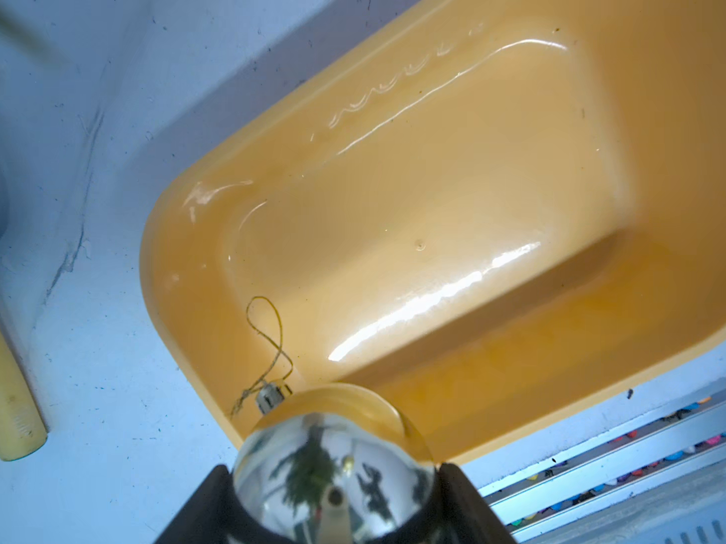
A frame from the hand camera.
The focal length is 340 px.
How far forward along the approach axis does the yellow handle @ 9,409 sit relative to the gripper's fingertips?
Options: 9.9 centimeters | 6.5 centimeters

9.9 centimeters

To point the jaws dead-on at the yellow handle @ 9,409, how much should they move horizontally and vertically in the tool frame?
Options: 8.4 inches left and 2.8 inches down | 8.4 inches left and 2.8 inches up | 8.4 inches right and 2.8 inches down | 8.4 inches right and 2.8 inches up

8.4 inches left and 2.8 inches down

